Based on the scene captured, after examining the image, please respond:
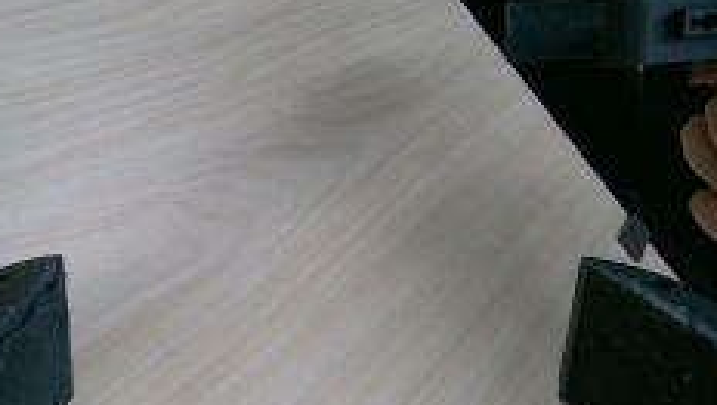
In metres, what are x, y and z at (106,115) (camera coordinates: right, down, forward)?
(-0.099, -0.034, 0.257)

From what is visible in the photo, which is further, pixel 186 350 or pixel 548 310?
pixel 548 310

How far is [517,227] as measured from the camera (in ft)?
1.346

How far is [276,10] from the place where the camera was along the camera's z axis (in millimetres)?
368

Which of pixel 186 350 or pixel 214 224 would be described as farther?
pixel 214 224

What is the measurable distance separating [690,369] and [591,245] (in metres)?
0.400

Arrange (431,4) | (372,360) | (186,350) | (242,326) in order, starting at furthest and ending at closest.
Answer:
(431,4) > (372,360) > (242,326) > (186,350)

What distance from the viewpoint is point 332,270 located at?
0.294 metres

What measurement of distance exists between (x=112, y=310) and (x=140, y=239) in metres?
0.032

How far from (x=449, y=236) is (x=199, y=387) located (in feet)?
0.584

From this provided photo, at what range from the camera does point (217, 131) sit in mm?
293

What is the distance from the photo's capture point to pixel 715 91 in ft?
1.033

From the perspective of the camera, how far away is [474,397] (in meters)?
0.312

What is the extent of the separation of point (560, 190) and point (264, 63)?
231mm

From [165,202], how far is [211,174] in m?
0.029

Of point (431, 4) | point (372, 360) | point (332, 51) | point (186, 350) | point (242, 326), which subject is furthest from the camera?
point (431, 4)

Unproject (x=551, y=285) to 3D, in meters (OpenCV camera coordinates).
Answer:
(0.109, 0.049, 0.402)

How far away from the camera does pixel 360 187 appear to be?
0.336 meters

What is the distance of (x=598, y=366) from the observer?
8.7cm

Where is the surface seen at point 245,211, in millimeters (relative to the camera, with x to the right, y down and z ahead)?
(-48, 4, 278)

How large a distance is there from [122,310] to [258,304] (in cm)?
5.7

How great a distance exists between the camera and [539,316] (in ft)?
1.241

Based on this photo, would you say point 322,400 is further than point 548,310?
No
